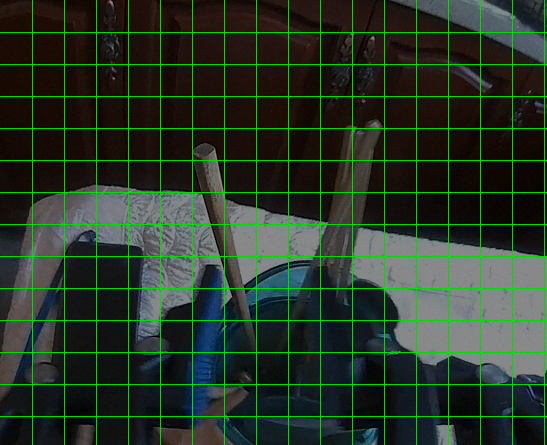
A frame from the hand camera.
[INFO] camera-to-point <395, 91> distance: 64 cm
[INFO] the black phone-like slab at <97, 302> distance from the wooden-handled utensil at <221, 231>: 21 cm
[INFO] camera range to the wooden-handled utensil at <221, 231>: 16 cm
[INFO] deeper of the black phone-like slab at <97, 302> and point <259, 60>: Point <259, 60>
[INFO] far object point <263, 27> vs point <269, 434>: Point <263, 27>
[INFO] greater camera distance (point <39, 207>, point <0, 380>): Point <39, 207>
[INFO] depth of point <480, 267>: 39 cm
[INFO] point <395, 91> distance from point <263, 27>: 28 cm
